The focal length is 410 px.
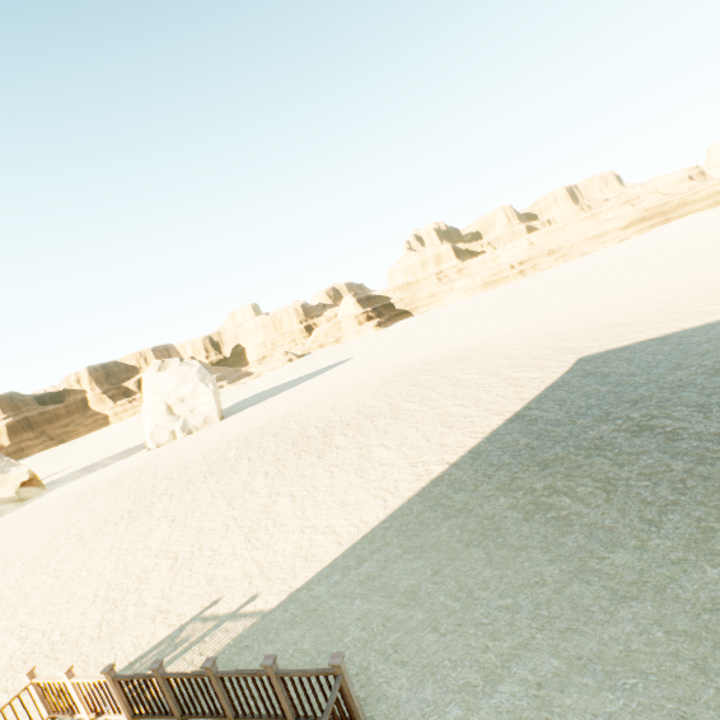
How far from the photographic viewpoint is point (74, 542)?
16.5m

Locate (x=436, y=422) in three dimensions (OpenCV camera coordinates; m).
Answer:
(2.86, 2.38, 15.08)

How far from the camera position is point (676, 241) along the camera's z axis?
4896 cm

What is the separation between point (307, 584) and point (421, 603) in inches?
105

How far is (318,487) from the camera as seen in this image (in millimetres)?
12965

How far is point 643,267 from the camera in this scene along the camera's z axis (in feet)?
120

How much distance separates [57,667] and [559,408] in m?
13.9

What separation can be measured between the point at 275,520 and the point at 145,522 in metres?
7.48

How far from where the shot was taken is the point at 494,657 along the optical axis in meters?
5.19

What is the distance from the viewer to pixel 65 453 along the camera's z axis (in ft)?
214

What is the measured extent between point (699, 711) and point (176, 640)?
27.1 feet

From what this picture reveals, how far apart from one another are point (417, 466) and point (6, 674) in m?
10.7

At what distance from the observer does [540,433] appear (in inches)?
440

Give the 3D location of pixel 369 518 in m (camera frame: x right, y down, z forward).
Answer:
(0.23, 3.91, 9.88)

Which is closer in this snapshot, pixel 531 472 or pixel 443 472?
pixel 531 472

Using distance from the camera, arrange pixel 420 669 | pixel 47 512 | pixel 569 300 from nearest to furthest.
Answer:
pixel 420 669 → pixel 47 512 → pixel 569 300

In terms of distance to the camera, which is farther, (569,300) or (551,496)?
(569,300)

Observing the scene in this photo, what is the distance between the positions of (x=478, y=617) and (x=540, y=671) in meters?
1.15

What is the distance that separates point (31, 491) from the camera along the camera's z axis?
105 feet

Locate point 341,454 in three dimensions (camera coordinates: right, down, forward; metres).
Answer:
(-0.70, 3.64, 15.40)

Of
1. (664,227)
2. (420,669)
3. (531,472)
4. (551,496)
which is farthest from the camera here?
(664,227)

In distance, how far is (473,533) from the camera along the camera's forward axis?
7.86 meters

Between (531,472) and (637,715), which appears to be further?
(531,472)
